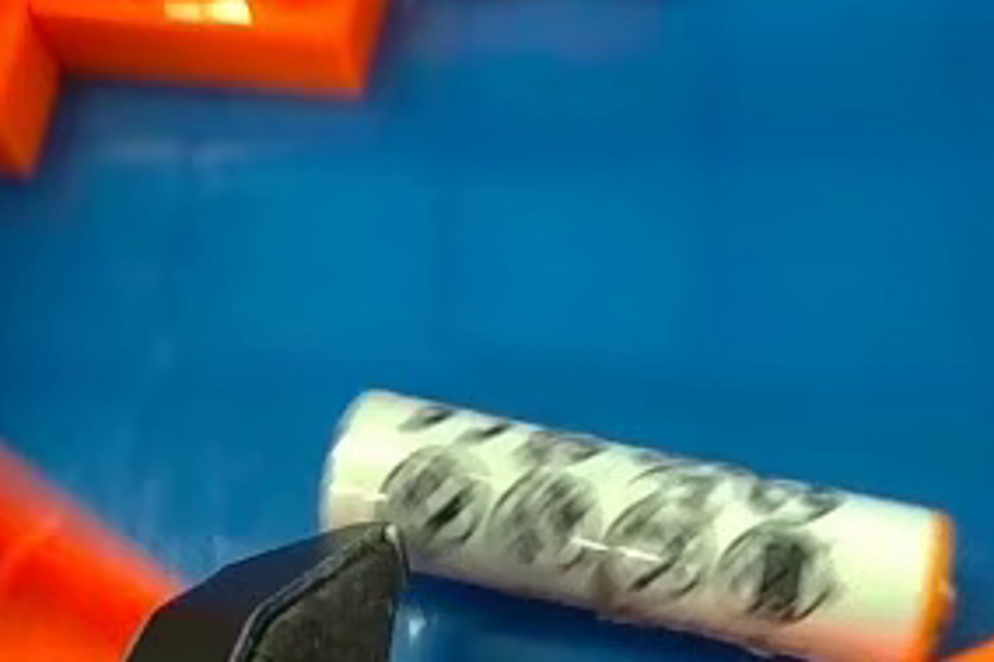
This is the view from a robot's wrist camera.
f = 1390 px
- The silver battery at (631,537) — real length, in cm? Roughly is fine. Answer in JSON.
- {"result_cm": 5}
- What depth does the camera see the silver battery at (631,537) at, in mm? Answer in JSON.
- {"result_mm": 108}
